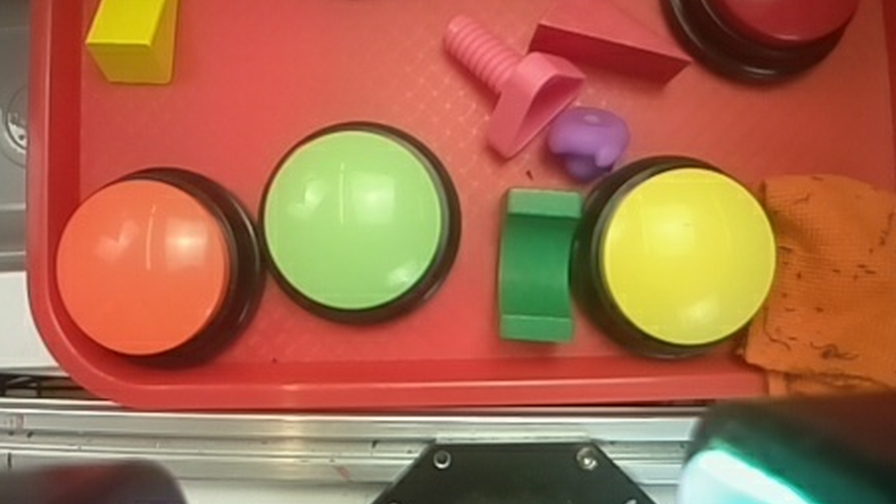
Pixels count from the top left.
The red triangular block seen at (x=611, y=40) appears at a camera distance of 26.3 centimeters.
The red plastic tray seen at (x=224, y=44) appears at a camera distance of 29.1 centimeters.
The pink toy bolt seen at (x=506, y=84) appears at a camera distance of 26.1 centimeters.
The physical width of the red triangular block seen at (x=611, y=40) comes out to 2.7 centimeters.
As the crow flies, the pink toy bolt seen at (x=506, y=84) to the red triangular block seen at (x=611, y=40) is 4.7 centimeters.
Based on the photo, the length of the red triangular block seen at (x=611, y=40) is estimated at 5.8 centimeters.
